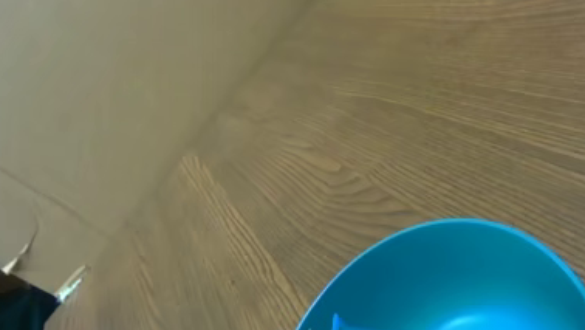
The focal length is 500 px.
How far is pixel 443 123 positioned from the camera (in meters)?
0.465

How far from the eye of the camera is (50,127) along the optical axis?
2.990 feet

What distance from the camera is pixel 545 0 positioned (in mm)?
470

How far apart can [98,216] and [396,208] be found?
2.346ft

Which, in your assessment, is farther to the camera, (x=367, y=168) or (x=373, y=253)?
(x=367, y=168)

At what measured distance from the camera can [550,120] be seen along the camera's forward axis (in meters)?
0.373

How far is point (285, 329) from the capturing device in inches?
17.56

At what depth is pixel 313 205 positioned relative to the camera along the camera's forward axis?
540mm

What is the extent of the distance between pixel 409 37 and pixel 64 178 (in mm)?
674

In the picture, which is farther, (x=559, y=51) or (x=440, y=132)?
(x=440, y=132)

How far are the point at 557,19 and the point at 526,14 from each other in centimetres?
4.1

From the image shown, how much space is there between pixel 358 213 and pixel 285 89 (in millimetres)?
381

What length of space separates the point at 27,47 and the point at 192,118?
0.972 feet

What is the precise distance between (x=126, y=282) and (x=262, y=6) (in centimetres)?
55.0

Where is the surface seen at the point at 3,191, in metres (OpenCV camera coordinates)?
(-0.511, 0.048, 0.918)

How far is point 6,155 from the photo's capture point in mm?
903

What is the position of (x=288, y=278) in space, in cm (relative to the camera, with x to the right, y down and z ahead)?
(-0.3, 11.1, 49.1)

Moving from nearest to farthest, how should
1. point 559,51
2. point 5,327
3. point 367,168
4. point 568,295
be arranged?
point 568,295 → point 559,51 → point 367,168 → point 5,327

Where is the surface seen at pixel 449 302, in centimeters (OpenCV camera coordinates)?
(8.9, 7.8, 27.5)

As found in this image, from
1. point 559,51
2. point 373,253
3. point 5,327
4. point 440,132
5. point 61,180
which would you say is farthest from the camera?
point 5,327

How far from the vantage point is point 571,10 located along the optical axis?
43.3cm

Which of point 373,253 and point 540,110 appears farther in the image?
point 540,110

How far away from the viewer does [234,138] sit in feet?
2.751
